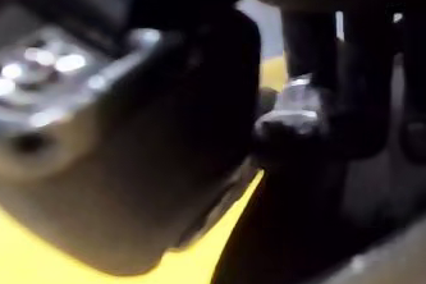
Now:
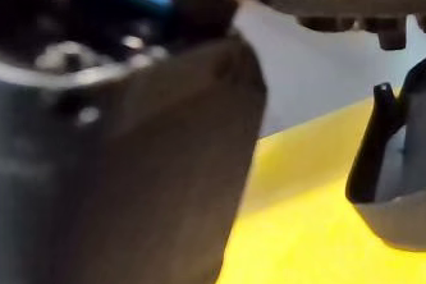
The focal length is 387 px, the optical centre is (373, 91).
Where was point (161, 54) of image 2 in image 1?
on the gripper
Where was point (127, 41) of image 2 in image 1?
moved
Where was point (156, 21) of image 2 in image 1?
moved
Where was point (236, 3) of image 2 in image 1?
on the gripper
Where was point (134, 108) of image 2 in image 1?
on the gripper
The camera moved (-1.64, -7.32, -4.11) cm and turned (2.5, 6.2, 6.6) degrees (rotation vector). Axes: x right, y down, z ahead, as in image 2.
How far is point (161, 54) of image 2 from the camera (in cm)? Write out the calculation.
Same point in image 1: it moves with the camera, so can't triangulate
Estimated depth ≈ 4.9 cm
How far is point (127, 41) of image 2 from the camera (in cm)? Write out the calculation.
Same point in image 1: it moved, so can't triangulate
Estimated depth ≈ 5.1 cm
